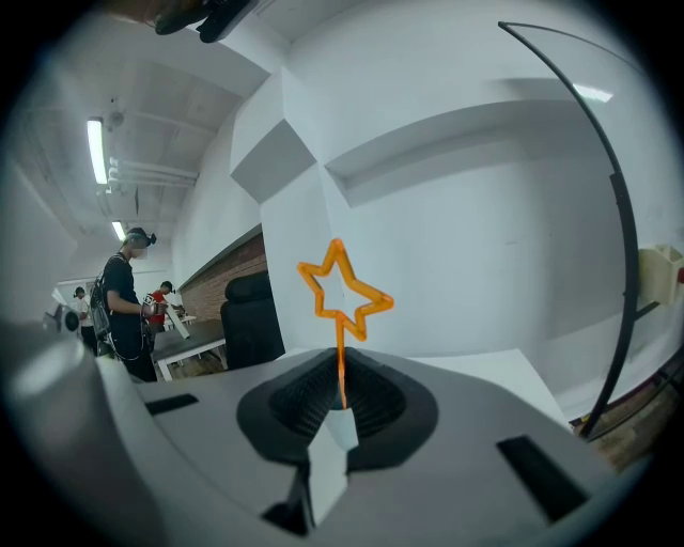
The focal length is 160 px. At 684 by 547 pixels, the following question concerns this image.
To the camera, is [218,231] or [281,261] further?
[218,231]

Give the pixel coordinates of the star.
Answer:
(343,290)

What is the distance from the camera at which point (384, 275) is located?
2.083ft

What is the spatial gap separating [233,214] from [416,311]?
4.266 ft

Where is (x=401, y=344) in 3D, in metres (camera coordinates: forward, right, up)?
(0.618, 0.247, -0.308)

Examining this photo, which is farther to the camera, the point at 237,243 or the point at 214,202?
the point at 214,202

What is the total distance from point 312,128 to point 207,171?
182.1 cm

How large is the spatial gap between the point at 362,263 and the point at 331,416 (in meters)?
0.562

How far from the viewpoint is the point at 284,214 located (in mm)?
638

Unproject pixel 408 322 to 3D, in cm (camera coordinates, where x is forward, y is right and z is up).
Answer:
(59.7, 26.4, -20.3)

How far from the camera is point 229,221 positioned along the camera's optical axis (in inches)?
41.76

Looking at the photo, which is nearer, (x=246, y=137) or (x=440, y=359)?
(x=440, y=359)

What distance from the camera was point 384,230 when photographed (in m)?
0.619

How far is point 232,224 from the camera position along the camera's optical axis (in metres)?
1.030

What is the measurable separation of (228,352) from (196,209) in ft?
6.467

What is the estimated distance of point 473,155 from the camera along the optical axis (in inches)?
16.15

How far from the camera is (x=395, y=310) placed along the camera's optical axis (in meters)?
0.622

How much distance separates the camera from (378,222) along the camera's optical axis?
62.7 centimetres
